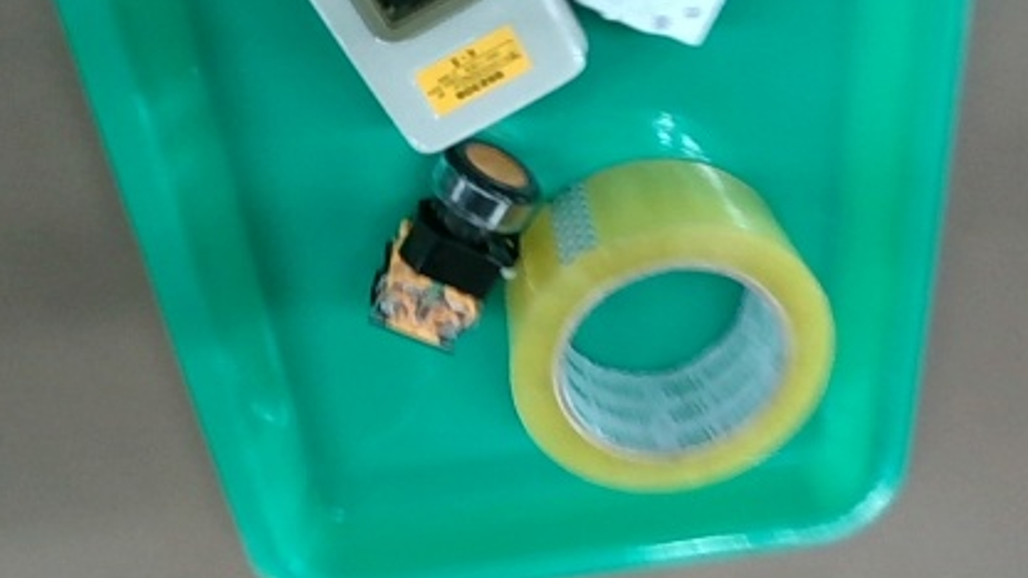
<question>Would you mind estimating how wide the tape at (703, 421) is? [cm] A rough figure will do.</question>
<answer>Best guess: 11 cm.</answer>
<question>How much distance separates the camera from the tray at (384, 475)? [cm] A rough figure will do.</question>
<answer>Its depth is about 39 cm.</answer>
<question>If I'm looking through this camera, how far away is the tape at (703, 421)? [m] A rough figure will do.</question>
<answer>Its depth is about 0.36 m.</answer>
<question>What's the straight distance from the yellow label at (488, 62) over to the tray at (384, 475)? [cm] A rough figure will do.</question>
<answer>The distance is about 20 cm.</answer>
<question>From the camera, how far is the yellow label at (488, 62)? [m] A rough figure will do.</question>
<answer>0.26 m from the camera.</answer>
